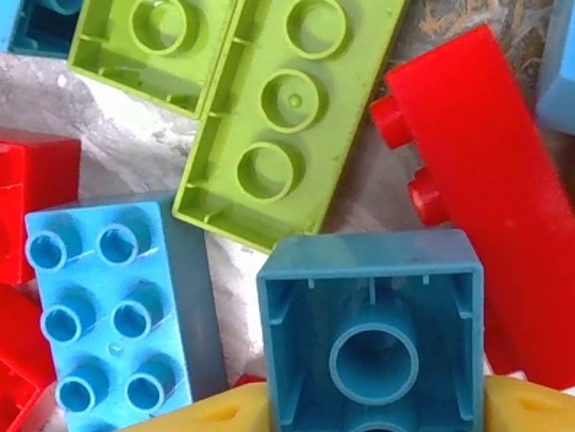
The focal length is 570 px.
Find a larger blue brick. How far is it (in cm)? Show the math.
Position in the image: (372, 318)
Endpoints: (270, 384), (481, 384)
Size in pixels = 481 - 270 = 211 px
Physical size ≈ 3.0 cm
Distance from the camera = focal length * physical size / size in pixels = 570 * 3.0 / 211 = 8.1 cm
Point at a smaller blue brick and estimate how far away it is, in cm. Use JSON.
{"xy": [131, 328], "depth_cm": 12.0}
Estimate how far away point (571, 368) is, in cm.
9.8
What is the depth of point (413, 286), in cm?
9.0
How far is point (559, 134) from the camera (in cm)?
12.0
